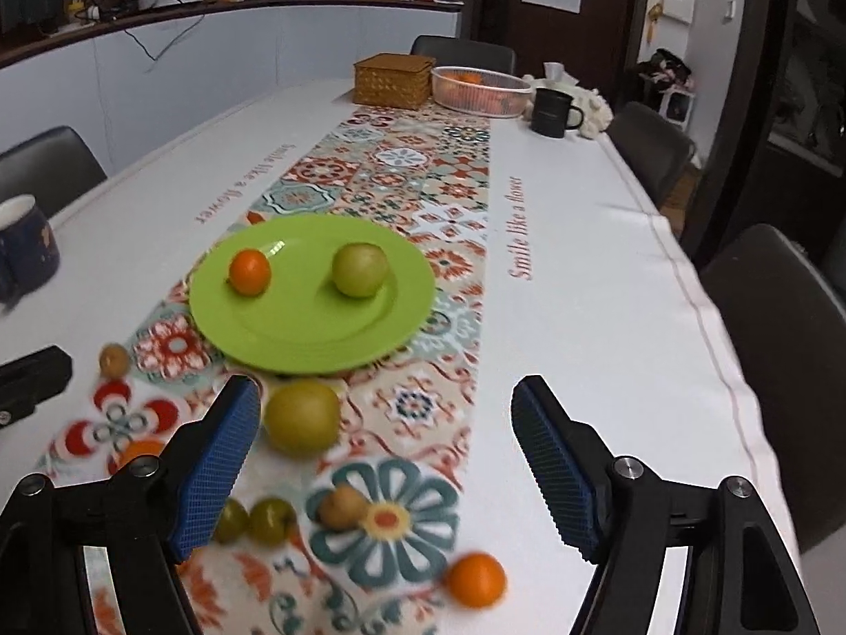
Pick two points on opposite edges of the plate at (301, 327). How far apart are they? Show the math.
True span ~ 21.6 cm
Edges: (189, 294), (433, 294)
Apparent span = 433 - 189 = 244 px
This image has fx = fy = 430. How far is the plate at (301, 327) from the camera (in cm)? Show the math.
Distance from the camera = focal length * true span / apparent span = 430 * 21.6 / 244 = 38.1 cm
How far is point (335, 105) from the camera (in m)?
0.932
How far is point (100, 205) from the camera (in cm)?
51.7
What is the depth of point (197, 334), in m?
0.336
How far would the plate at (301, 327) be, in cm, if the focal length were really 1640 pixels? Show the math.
Distance from the camera = focal length * true span / apparent span = 1640 * 21.6 / 244 = 145.2 cm
